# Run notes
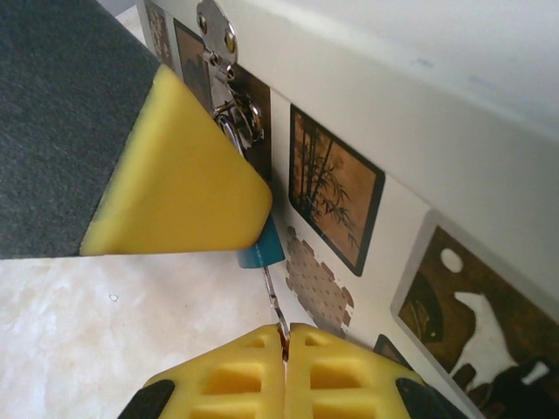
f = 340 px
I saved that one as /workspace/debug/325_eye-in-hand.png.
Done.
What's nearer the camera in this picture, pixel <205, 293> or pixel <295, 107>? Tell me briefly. Pixel <295, 107> is closer.
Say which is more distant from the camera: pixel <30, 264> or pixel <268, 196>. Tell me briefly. Pixel <30, 264> is the farther one.
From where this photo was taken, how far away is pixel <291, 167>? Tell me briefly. About 81 millimeters from the camera.
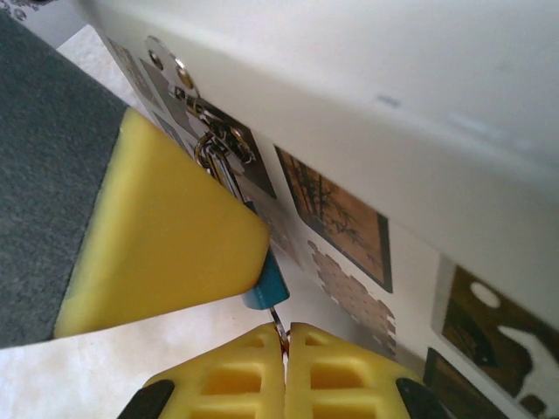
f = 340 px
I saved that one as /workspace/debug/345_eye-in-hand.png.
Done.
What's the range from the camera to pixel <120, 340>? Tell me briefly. Estimated at 155 millimeters.
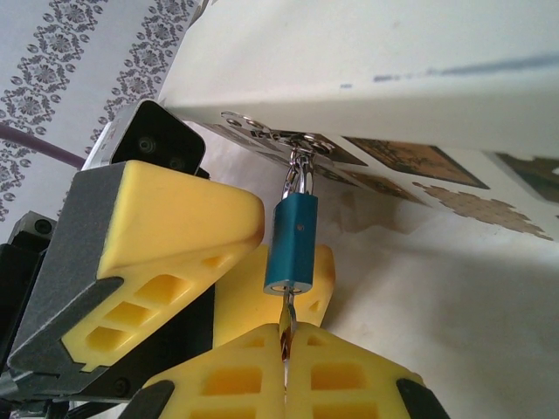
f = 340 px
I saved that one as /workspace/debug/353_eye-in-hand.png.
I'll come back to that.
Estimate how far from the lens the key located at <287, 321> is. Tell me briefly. About 87 millimeters.
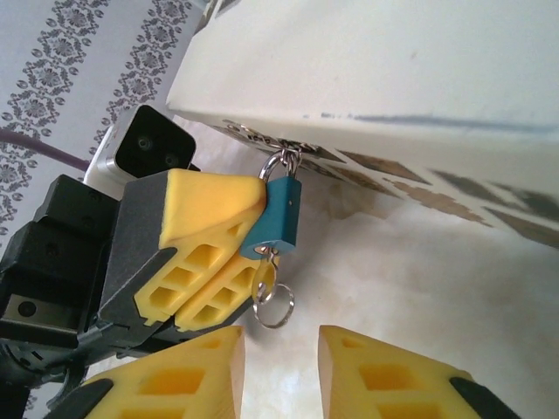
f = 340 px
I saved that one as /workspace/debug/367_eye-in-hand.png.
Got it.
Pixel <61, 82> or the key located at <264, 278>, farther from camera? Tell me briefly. That would be pixel <61, 82>.
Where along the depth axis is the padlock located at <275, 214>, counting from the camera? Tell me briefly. 116 millimeters or so.
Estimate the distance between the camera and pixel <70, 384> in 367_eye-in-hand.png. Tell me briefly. Its depth is about 168 millimeters.
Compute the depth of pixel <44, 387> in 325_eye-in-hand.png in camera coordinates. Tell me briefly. 169 millimeters, roughly.
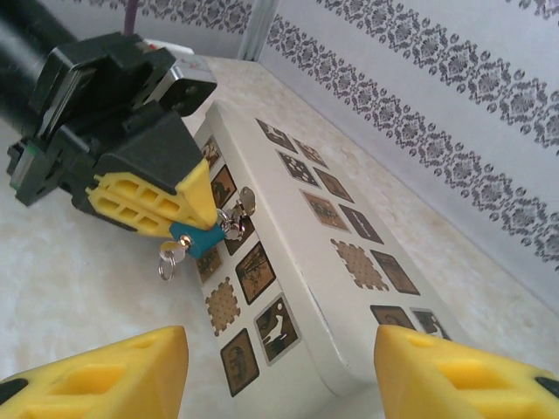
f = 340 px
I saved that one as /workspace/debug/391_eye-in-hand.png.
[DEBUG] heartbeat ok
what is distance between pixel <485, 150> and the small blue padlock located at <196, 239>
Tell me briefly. Estimated: 548 millimeters.
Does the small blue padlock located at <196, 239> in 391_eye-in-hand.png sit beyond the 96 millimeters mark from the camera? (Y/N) Y
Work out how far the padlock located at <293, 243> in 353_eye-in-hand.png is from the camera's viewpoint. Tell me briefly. About 87 millimeters.
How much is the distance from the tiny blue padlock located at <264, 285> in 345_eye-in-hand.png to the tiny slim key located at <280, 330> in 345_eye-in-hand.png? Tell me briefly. About 14 millimeters.
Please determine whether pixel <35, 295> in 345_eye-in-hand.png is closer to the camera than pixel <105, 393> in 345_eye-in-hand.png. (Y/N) Y
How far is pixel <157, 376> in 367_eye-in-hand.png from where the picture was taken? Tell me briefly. That's 69 millimeters.
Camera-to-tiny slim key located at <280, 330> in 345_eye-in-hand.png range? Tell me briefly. It's 86 millimeters away.
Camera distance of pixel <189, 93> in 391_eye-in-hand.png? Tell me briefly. Around 239 millimeters.
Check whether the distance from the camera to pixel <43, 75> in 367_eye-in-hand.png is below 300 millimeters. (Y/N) N
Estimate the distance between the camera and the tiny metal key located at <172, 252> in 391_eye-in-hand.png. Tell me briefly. Looks like 188 millimeters.
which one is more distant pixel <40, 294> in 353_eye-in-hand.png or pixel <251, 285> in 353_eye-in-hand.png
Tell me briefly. Probably pixel <251, 285> in 353_eye-in-hand.png.
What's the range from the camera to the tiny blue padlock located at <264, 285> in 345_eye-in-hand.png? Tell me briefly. Estimated at 82 millimeters.
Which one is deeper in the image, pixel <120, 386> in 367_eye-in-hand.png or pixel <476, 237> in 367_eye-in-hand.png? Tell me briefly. Pixel <476, 237> in 367_eye-in-hand.png is more distant.
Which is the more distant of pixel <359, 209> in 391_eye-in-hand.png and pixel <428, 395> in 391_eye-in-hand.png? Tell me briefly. It's pixel <359, 209> in 391_eye-in-hand.png.
